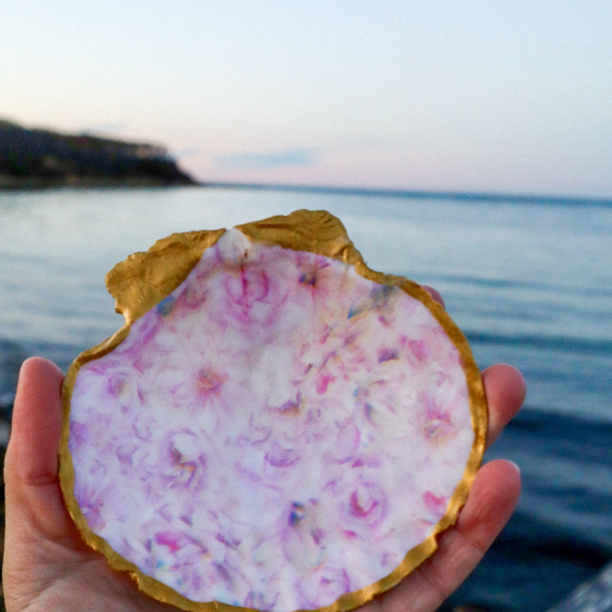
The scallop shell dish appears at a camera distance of 22.2 cm.
